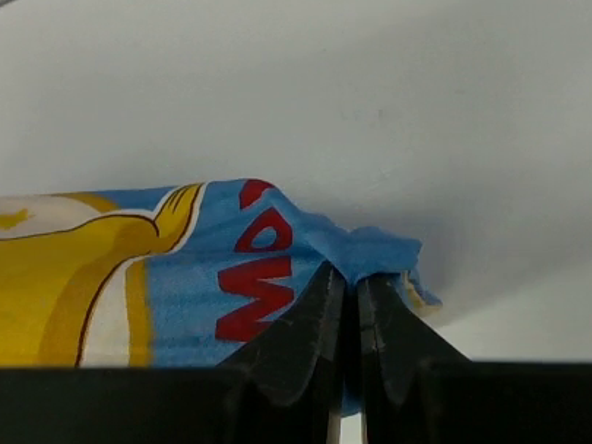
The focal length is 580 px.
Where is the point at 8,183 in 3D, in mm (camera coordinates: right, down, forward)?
(-272, -38, 570)

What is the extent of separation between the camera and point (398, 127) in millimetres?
464

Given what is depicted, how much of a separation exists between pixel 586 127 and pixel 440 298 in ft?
0.577

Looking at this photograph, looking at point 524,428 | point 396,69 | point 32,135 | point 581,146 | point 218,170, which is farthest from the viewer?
point 32,135

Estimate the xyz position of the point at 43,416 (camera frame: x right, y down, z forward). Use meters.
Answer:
(-0.014, 0.011, 0.034)

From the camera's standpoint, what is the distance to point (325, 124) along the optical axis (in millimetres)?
481

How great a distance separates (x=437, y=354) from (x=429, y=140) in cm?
39.3

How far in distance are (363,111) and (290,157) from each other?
0.238ft

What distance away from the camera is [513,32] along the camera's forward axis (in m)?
0.439

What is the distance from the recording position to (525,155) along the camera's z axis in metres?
0.436

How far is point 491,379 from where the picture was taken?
0.035 m

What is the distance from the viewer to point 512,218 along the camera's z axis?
43.9 centimetres

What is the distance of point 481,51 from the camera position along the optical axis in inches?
17.56

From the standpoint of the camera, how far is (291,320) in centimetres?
10.1

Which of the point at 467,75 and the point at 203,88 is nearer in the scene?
the point at 467,75

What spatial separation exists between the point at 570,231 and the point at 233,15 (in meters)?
0.338

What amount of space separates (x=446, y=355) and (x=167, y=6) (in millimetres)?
510

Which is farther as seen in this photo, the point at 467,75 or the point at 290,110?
the point at 290,110

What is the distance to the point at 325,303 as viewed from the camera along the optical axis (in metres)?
0.109

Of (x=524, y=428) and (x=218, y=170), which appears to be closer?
(x=524, y=428)

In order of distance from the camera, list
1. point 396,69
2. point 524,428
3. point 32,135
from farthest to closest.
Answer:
point 32,135
point 396,69
point 524,428

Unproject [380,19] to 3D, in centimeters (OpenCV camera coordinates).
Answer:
(7.1, -17.0, 46.9)

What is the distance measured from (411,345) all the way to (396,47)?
417 millimetres
